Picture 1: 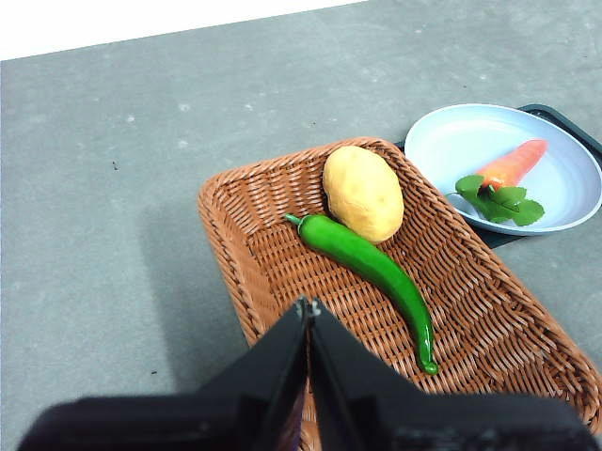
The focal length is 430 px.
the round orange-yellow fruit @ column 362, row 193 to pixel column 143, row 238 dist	0.21m
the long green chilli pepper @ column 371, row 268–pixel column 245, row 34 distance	0.50m
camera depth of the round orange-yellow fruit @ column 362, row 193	0.36m
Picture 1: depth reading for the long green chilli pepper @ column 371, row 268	0.35m
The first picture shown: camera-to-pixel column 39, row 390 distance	0.32m
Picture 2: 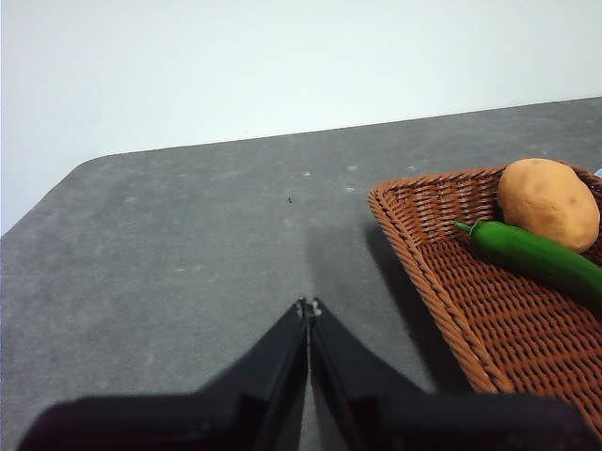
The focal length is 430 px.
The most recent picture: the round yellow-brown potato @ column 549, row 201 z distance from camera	0.33m
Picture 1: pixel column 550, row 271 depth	0.40m
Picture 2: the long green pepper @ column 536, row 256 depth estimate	0.32m
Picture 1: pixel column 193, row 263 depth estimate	0.39m
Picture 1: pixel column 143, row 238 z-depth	0.41m
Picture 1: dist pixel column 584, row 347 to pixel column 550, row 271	0.08m
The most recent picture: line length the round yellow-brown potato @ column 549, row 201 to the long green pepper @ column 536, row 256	0.05m
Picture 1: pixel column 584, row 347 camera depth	0.35m
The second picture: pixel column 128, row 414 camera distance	0.05m
